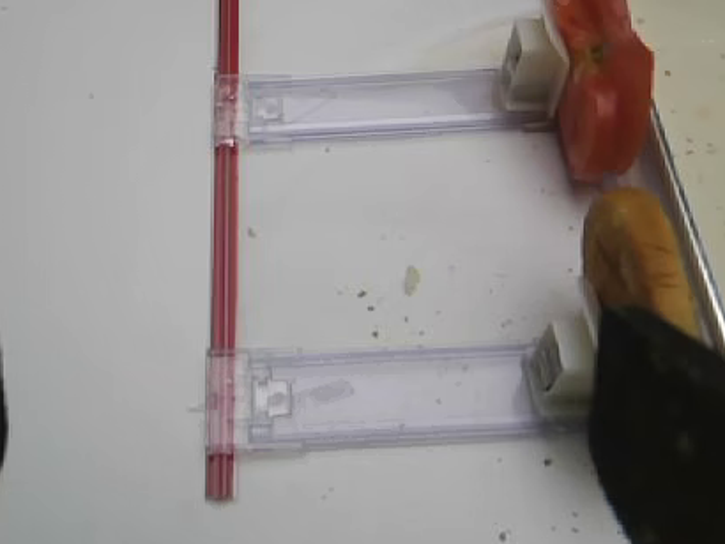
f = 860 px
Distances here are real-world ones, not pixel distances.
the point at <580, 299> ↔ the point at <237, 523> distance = 0.16 m
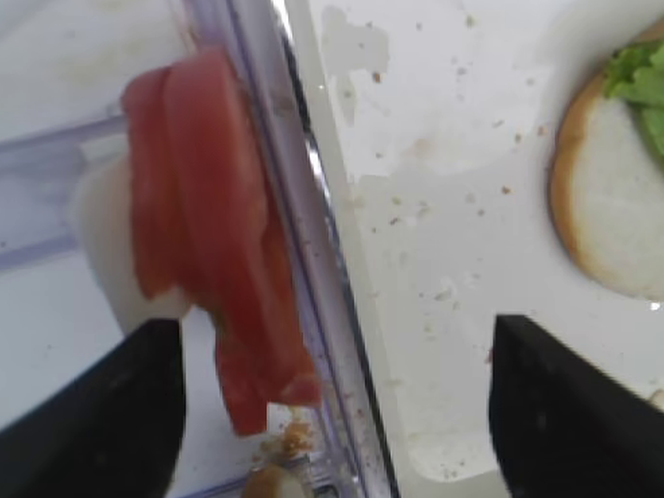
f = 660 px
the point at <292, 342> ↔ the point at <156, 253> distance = 0.03 m
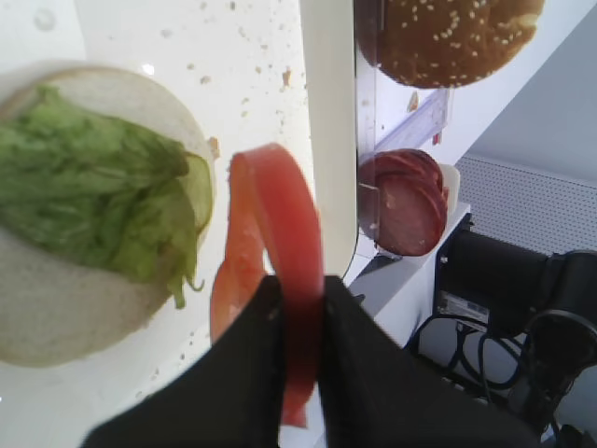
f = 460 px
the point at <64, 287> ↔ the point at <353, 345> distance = 0.10 m
